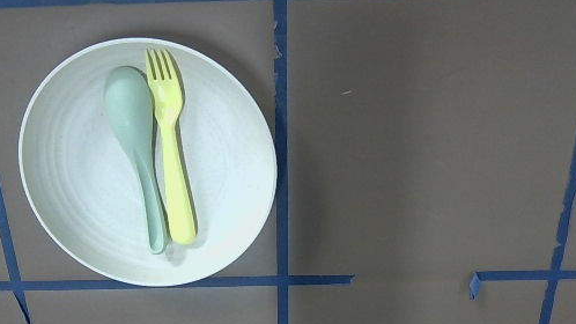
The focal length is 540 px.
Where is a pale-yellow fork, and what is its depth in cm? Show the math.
Position in the image: (171, 148)
Endpoints: (160, 48), (186, 244)
Size in pixels = sqrt((186 - 160)^2 + (244 - 48)^2) = 198 px
Real size: about 15.7 cm
Distance from the camera = focal length * real size / size in pixels = 540 * 15.7 / 198 = 42.8 cm
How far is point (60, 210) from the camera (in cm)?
44.0
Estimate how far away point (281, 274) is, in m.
0.479
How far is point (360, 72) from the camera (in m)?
0.412
